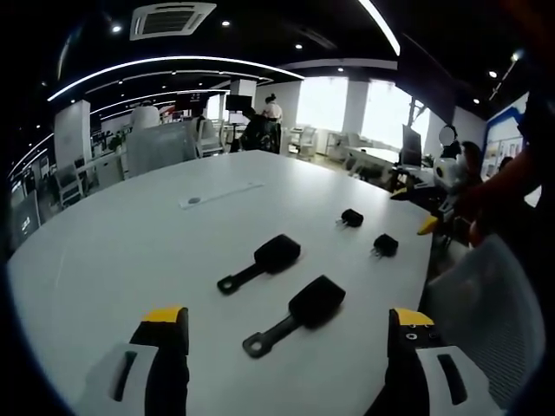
Q1. How far is point <253, 265> from me, looking through this camera (cm)?
A1. Approx. 30.5cm.

Q2. What's the camera's distance to point <183, 274> (cm)?
A2. Approx. 27.4cm.

Q3. How much extra distance from the camera does point <212, 81> have compared with point <414, 237> (cm)?
A3. Approx. 394.8cm.

Q4. Between point <336, 242> and point <304, 184>, which is further from where the shot was taken?
A4. Point <304, 184>.

